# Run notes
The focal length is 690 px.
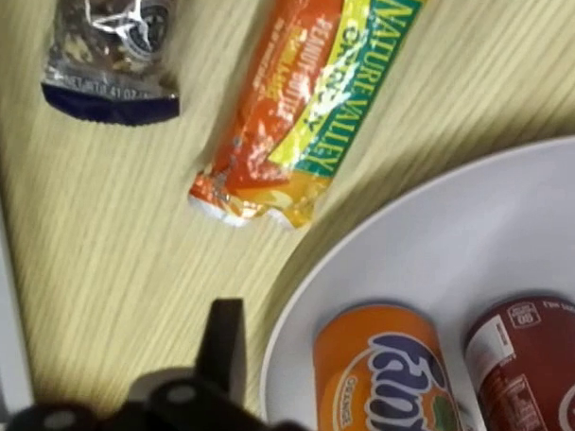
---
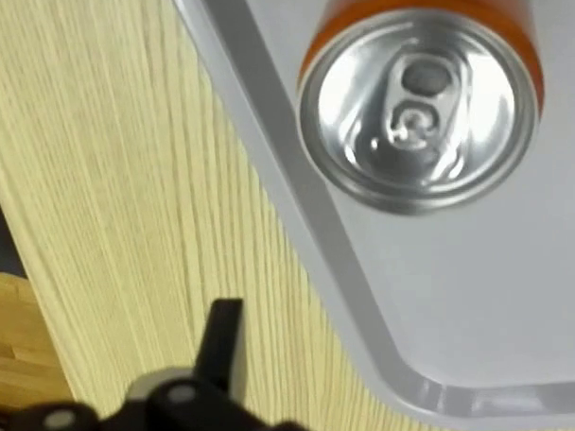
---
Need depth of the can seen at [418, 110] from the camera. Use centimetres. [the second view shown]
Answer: 15.5 cm.
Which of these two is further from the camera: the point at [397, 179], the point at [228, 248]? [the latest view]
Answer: The point at [228, 248].
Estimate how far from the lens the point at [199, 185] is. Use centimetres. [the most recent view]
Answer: 32.3 cm.
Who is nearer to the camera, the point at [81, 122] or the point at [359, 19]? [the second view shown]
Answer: The point at [359, 19].
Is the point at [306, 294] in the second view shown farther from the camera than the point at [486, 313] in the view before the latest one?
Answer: Yes.
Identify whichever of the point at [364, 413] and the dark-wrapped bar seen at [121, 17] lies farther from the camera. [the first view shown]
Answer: The point at [364, 413].
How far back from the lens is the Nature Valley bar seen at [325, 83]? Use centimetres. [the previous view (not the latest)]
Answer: 21.9 cm.
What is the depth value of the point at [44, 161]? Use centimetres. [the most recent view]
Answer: 33.4 cm.
